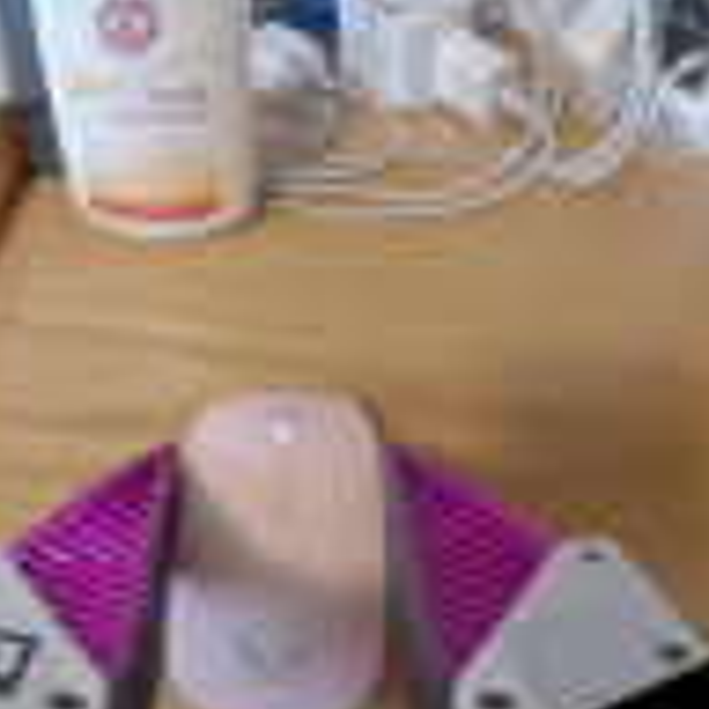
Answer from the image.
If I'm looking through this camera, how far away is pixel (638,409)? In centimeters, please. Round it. approximately 25 centimeters
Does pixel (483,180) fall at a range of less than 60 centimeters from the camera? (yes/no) yes
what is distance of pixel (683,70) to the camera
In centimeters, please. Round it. approximately 33 centimeters
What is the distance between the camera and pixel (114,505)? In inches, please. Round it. approximately 5 inches
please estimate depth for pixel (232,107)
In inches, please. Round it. approximately 9 inches
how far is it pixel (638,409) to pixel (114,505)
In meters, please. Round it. approximately 0.20 meters
